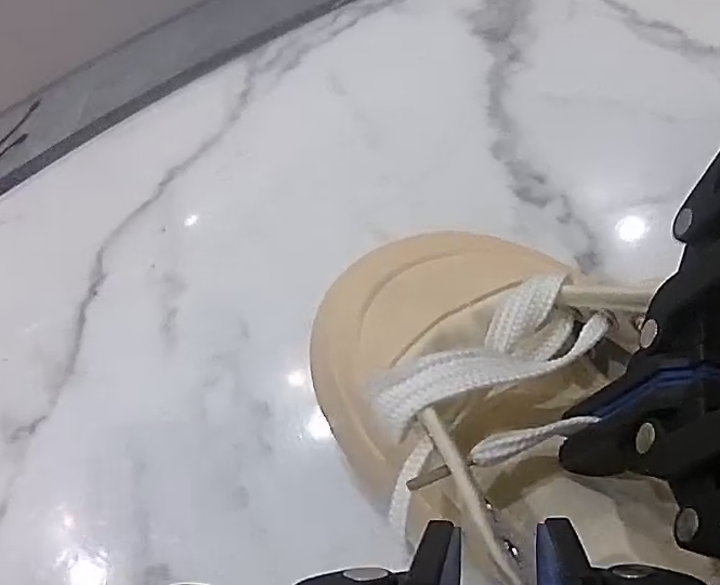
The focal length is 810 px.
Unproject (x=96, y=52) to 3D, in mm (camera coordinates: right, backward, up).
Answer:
(-480, -1352, 427)

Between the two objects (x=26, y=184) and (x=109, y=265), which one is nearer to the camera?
(x=109, y=265)

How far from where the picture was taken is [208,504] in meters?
0.295

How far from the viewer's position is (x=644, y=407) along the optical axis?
17.1cm

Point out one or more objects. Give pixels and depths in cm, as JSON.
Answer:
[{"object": "table", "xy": [105, 331], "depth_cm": 36.5}, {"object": "beige canvas shoe", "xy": [398, 319], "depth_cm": 25.2}]

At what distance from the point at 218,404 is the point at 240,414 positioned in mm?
12

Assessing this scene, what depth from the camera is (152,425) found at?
32.4 cm

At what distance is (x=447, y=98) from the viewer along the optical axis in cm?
41.8

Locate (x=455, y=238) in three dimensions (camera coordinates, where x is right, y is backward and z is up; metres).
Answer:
(0.032, -0.276, 0.019)

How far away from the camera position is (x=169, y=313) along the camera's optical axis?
0.362m

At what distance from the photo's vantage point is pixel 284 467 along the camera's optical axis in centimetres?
29.8

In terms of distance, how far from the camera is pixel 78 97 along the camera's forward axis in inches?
51.22

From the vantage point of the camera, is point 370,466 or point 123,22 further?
point 123,22

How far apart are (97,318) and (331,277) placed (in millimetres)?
115

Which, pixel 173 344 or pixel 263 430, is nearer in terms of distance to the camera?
pixel 263 430

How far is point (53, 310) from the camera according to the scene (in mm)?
381

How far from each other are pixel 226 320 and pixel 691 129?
0.239m

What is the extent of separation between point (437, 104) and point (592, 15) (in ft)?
0.391
